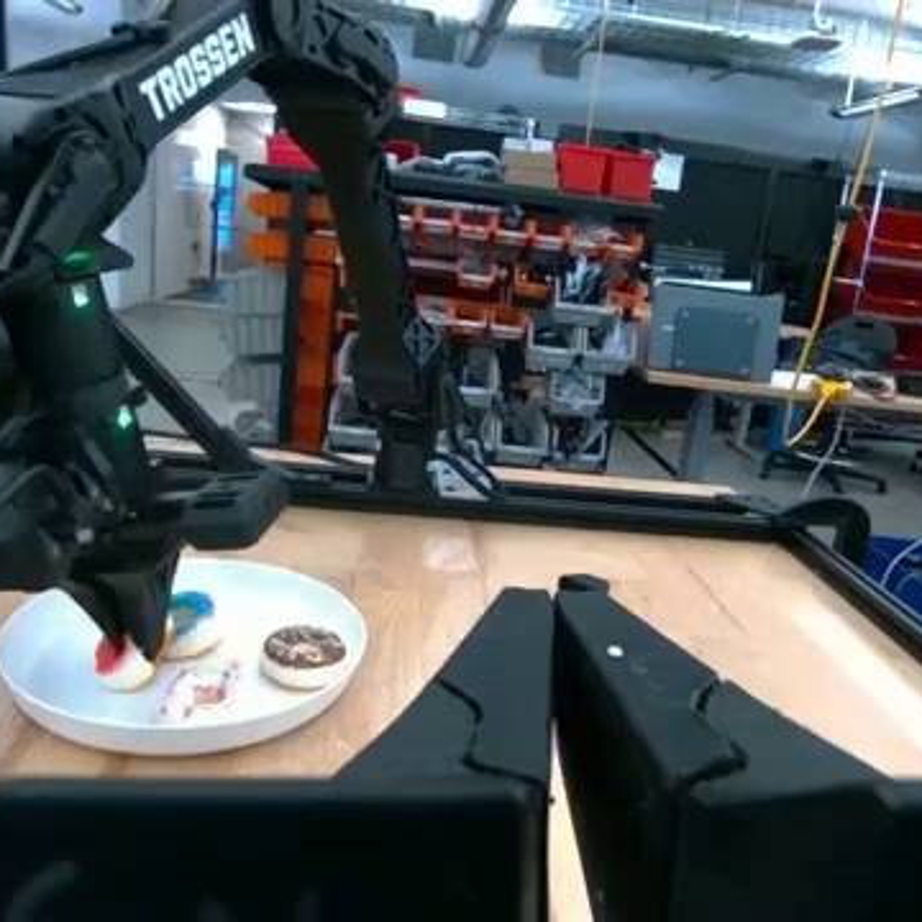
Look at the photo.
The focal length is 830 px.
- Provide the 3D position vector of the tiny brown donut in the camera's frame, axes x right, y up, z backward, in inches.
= [-3.5, -4.1, -18.0]
